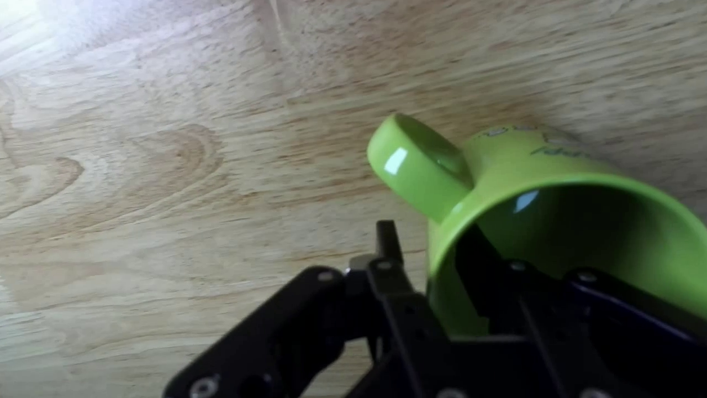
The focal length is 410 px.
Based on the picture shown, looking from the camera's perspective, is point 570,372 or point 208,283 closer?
point 570,372

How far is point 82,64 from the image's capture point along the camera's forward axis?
227 millimetres

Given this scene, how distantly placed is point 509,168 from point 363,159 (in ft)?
0.314

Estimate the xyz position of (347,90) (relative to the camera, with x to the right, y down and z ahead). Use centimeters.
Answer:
(-0.4, -5.6, 20.7)

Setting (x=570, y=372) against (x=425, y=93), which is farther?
(x=425, y=93)

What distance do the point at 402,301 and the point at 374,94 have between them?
13.1 centimetres

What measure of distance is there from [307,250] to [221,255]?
0.057 m

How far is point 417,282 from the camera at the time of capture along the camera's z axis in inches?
9.34

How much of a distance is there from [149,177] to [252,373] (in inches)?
7.73

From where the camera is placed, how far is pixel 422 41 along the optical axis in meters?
0.193

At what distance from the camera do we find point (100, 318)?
0.957 feet

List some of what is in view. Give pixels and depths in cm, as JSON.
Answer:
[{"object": "handle", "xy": [417, 165], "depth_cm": 13.7}]

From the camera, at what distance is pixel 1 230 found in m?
0.279

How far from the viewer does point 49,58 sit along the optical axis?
0.752ft

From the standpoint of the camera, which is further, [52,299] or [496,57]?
[52,299]

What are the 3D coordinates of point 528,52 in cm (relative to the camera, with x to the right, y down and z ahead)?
(8.0, -6.8, 18.7)

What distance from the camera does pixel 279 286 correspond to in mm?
255

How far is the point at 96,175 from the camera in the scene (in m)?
0.250
